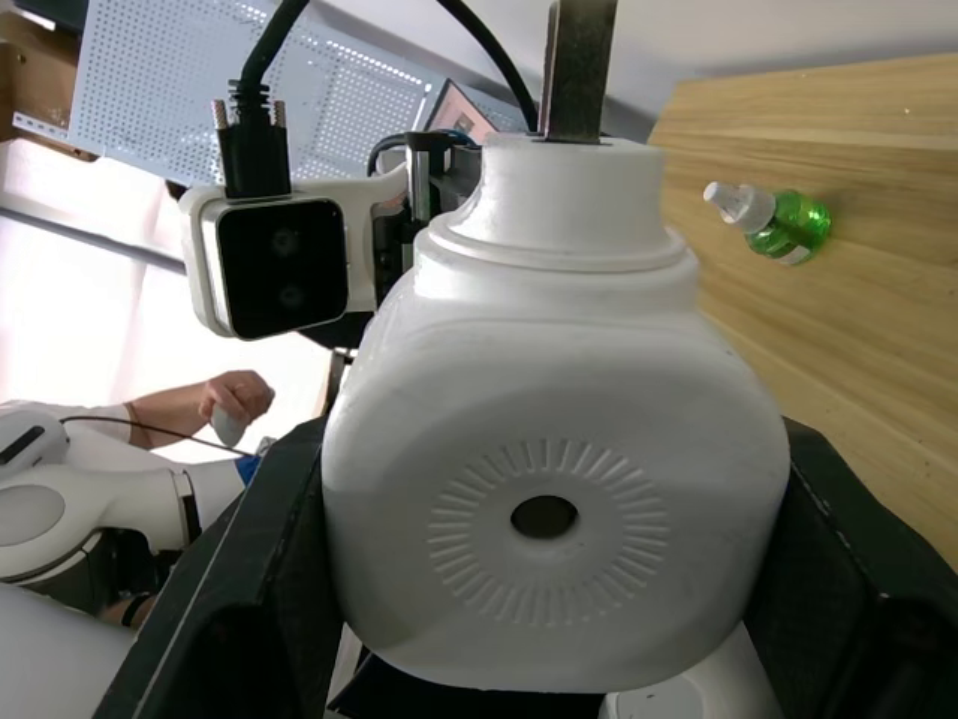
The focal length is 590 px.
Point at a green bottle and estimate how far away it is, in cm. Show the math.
Pixel: (786, 225)
Edge pixels: (703, 194), (824, 240)
Size in the image = sqrt((824 - 703)**2 + (240 - 194)**2) = 129 px
True size ~ 8.5 cm
Depth = focal length * true size / size in the image = 590 * 8.5 / 129 = 38.9 cm
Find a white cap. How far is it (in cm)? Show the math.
Pixel: (746, 208)
Edge pixels: (706, 187), (770, 220)
Size in the image = sqrt((770 - 706)**2 + (220 - 187)**2) = 72 px
True size ~ 4.7 cm
Depth = focal length * true size / size in the image = 590 * 4.7 / 72 = 38.5 cm
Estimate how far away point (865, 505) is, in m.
0.066
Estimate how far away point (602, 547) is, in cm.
7.4
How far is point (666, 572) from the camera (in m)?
0.074
